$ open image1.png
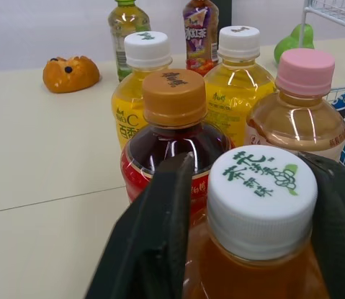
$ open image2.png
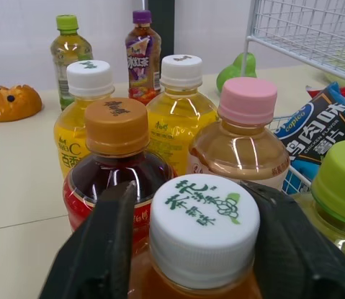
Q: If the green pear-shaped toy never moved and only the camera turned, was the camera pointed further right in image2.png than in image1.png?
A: yes
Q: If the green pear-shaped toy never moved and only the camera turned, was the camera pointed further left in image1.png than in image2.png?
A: yes
